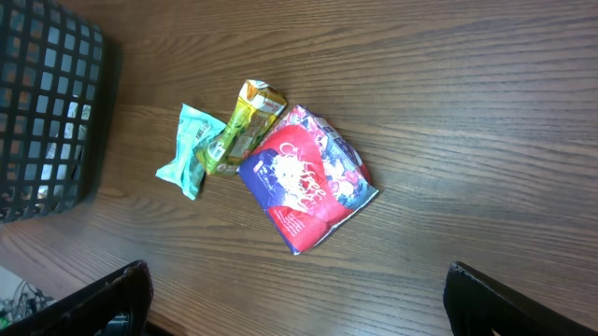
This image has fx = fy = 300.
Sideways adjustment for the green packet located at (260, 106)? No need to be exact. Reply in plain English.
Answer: Should be 0.05 metres left.
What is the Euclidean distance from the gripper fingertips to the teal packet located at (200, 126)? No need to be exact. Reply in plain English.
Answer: The teal packet located at (200, 126) is 0.39 metres away.
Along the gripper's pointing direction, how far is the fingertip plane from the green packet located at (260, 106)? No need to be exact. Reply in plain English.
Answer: 0.30 metres or so.
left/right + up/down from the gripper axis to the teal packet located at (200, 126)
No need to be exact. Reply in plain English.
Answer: In the gripper's frame, pointing the fingers straight at the teal packet located at (200, 126) calls for a shift of 0.14 metres left and 0.06 metres down.
